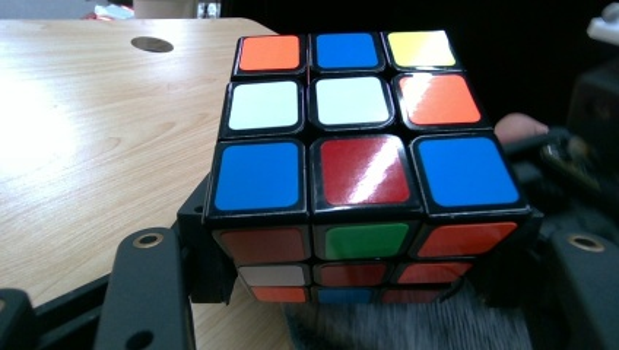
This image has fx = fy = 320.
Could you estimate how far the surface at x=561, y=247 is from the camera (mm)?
66 mm, roughly.
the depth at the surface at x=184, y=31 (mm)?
466 mm.
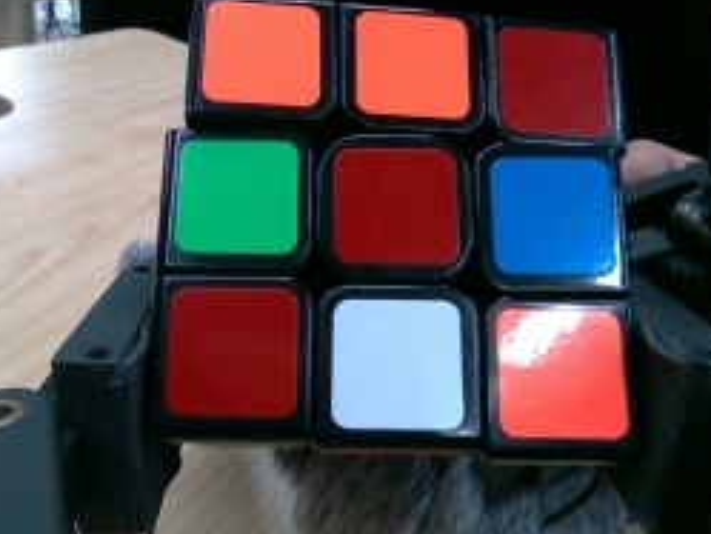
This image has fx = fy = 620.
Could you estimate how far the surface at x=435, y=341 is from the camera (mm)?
83 mm, roughly.
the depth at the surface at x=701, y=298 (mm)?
174 mm.
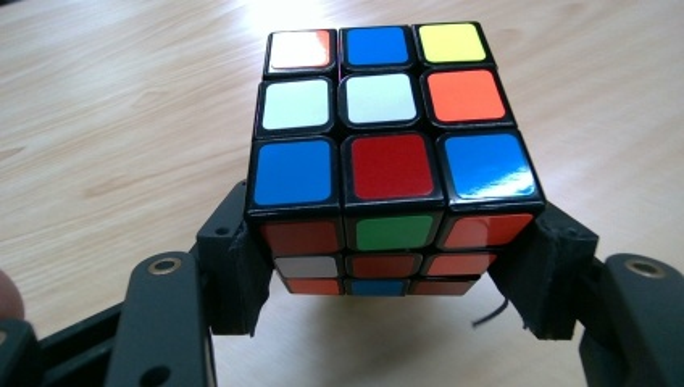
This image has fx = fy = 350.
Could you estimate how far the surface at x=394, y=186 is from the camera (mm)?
71 mm, roughly.
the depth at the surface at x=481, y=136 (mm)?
76 mm.
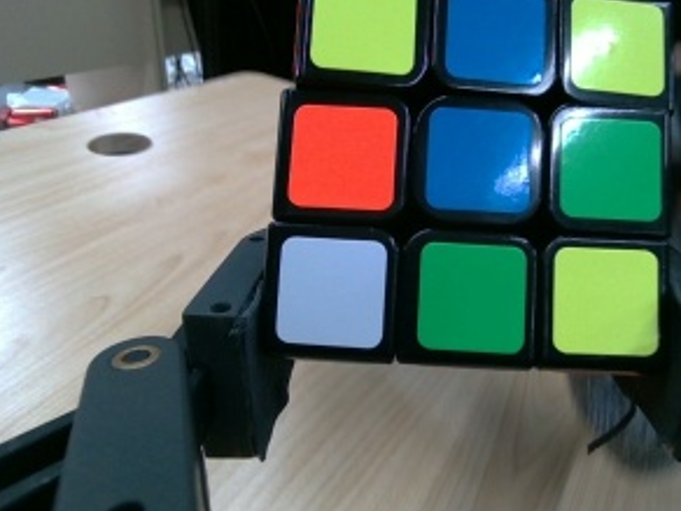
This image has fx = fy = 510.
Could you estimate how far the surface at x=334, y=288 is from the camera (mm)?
79 mm, roughly.
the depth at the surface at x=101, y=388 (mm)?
69 mm.
